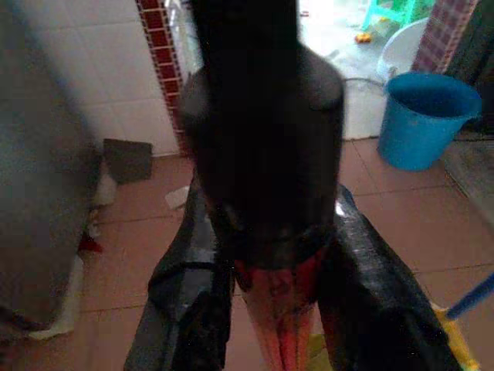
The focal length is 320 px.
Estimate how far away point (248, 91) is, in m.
0.056
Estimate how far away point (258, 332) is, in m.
0.100
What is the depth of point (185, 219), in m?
0.075
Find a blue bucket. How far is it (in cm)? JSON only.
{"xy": [421, 124], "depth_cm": 90.4}
